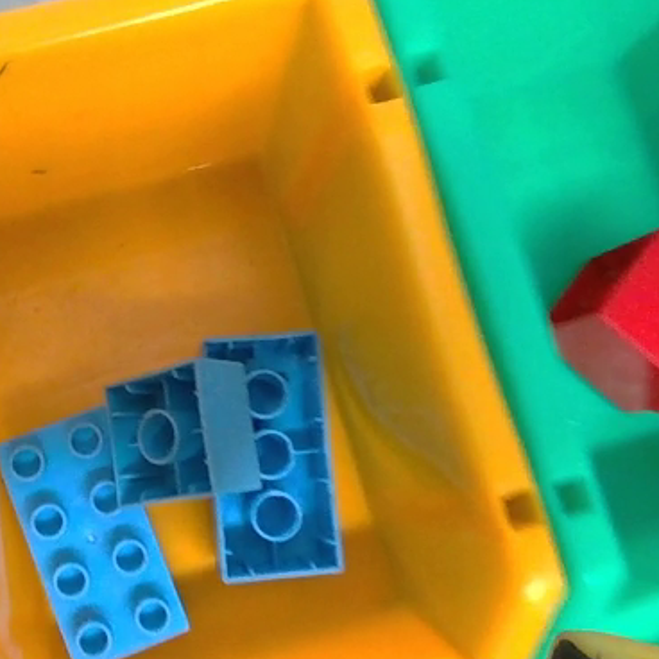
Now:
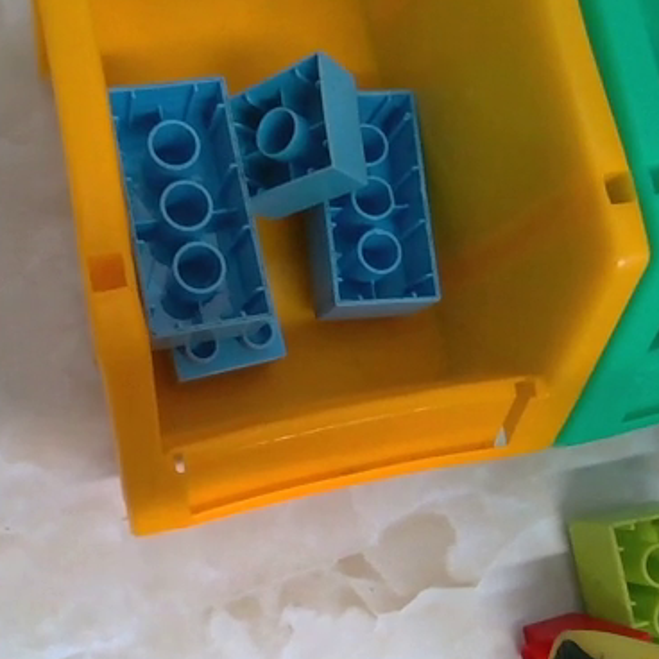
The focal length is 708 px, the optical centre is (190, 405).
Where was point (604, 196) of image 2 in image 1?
[503, 520]
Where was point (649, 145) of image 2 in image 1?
[553, 455]
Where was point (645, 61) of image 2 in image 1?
[544, 352]
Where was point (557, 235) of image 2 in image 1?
[467, 535]
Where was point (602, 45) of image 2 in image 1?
[492, 337]
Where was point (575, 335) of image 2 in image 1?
[498, 643]
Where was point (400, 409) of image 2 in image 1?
out of view
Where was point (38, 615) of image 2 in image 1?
out of view
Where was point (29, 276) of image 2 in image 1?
out of view
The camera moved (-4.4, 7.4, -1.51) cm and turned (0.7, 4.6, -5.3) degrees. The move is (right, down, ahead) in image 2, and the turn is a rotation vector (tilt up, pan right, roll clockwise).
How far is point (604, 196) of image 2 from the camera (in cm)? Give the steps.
Same point in image 1: (503, 520)
Lens distortion: small
Without the rotation = (503, 520) rotated by (-0.7, -4.6, 5.3) degrees = (426, 550)
Disparity in y = 550 - 196 = 354 px
Pixels from centre = 550 - 405 = 145 px
Depth = (focal length * move down - pixels from centre * move ahead) / disparity = (708 * 7.4 - 145 * (-1.51)) / 354 = (5239.2 - (-218.95)) / 354 = 5458.15 / 354 = 15.4 cm
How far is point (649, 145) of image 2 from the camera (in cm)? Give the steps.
Same point in image 1: (553, 455)
Lens distortion: too large to triangulate
Estimated depth: about 15.3 cm
